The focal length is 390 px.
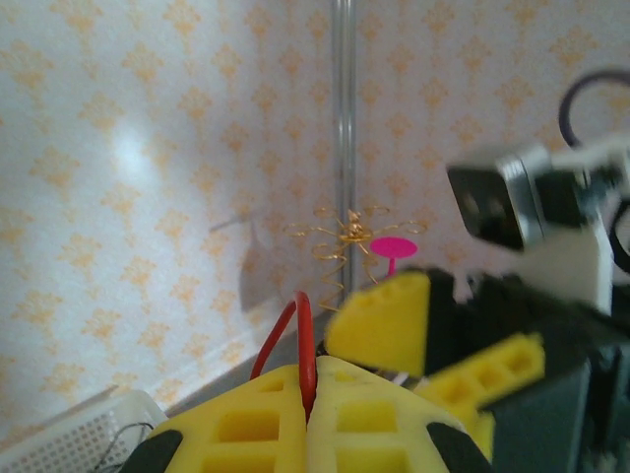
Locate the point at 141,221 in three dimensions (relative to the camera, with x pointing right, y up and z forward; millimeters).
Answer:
(-264, 25, 603)

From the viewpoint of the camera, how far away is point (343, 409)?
0.069 meters

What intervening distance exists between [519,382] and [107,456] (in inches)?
26.89

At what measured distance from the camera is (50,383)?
0.565m

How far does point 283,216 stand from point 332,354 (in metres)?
0.636

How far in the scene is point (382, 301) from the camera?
199mm

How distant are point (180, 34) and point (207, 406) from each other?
0.629 metres

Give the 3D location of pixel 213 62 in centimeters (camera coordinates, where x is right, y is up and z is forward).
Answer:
(-15.7, 28.2, 62.2)

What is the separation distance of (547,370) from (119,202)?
584 mm

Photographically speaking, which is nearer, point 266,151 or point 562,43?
point 562,43

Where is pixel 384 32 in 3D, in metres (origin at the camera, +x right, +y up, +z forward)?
(0.142, 0.394, 0.739)

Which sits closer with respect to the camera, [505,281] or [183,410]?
[505,281]

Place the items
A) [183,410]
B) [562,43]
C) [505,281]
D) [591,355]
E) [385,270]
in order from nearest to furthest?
[591,355] → [505,281] → [562,43] → [183,410] → [385,270]

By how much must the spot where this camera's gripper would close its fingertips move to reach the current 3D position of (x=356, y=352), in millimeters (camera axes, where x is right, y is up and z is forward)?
(23, -24, 104)

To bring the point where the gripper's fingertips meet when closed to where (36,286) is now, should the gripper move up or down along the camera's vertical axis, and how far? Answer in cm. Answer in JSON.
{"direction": "down", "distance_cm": 3.2}

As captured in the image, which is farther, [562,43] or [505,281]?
[562,43]

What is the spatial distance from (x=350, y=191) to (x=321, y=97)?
0.221m

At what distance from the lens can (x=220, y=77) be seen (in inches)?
25.08

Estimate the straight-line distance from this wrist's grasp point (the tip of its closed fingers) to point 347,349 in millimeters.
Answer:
106

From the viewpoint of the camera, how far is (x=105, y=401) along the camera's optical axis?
599 millimetres

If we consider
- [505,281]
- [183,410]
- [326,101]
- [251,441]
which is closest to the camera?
[251,441]

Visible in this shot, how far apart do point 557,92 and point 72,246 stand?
0.747 m

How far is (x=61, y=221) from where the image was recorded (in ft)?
1.720

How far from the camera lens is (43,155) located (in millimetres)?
491

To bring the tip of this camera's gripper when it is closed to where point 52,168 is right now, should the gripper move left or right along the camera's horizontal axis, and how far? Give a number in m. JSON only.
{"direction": "left", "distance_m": 0.338}

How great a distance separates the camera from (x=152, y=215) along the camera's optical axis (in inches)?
24.19

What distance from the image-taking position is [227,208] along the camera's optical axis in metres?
0.714
